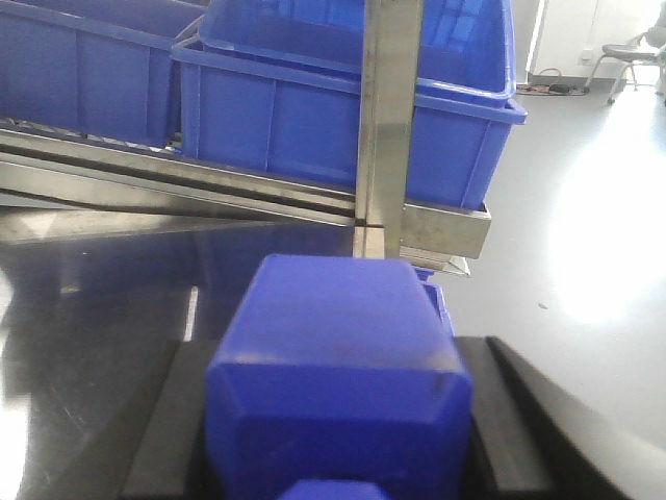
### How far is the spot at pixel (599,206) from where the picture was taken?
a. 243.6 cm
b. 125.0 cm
a

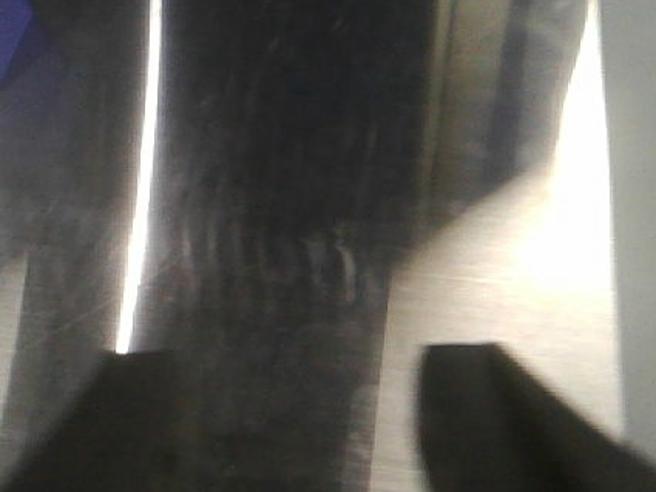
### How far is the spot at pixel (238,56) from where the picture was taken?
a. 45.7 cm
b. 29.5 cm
b

